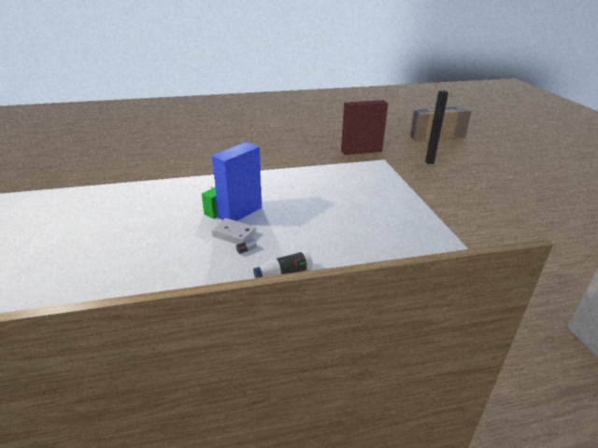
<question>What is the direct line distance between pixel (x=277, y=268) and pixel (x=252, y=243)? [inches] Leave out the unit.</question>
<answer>6</answer>
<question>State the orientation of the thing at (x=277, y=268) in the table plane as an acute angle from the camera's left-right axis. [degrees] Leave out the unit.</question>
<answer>24</answer>
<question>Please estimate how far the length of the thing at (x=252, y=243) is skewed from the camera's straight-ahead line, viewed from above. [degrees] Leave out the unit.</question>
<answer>55</answer>
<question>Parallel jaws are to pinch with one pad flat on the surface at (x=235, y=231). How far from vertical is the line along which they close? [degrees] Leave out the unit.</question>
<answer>1</answer>
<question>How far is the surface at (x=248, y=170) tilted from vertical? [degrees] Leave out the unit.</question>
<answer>0</answer>
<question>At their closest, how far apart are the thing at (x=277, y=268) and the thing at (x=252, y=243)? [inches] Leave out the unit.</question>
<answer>4</answer>
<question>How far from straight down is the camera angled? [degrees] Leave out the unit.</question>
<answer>57</answer>
